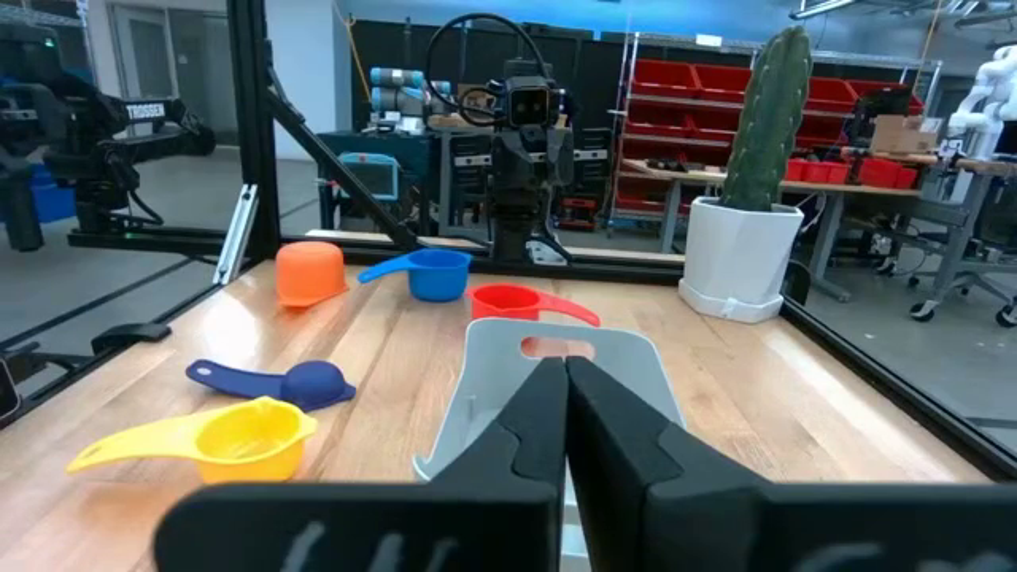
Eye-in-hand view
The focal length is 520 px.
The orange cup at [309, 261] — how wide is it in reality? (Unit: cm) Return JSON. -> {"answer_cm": 8}
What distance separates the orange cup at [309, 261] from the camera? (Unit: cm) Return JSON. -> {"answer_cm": 60}
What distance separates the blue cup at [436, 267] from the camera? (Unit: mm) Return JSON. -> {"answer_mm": 606}
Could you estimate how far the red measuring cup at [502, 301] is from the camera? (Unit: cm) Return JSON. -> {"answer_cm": 55}
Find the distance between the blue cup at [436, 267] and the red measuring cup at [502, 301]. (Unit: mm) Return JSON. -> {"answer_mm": 102}
